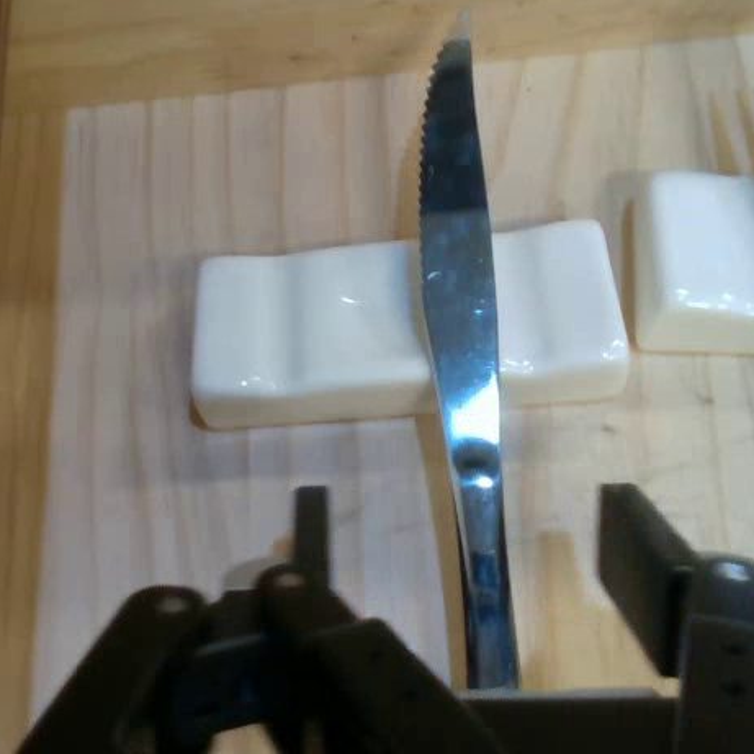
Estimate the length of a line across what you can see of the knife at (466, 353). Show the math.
Physical span ≈ 1.6 cm
Edge pixels: (431, 356), (498, 351)
Span in the image = √((498 − 431)² + (356 − 351)²) = 67 px
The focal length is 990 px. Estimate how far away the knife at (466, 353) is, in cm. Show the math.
Depth = focal length × physical span / span in the image = 990 × 1.6 / 67 = 23.6 cm
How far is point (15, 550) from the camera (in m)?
0.258
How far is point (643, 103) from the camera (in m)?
0.278
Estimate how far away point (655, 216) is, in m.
0.247
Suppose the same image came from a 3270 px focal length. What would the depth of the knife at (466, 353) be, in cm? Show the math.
Depth = focal length × physical span / span in the image = 3270 × 1.6 / 67 = 78.1 cm
